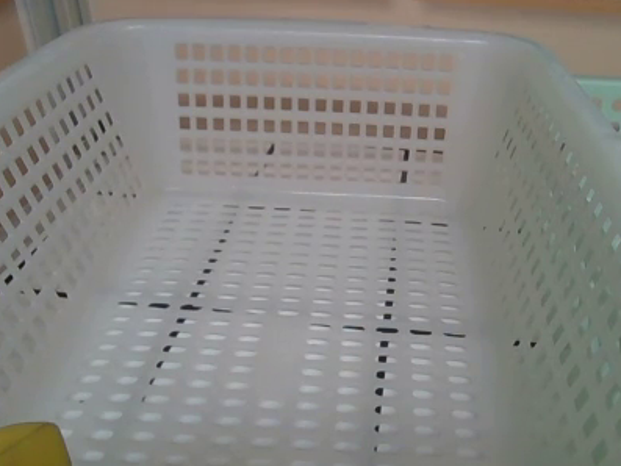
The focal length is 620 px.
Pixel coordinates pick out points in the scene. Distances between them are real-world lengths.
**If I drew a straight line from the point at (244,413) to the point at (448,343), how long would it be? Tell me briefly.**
Somewhere around 9.8 cm.

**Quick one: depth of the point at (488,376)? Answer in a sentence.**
It's 26.6 cm away.

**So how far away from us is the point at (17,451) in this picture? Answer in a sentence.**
I'd say 8.6 cm.

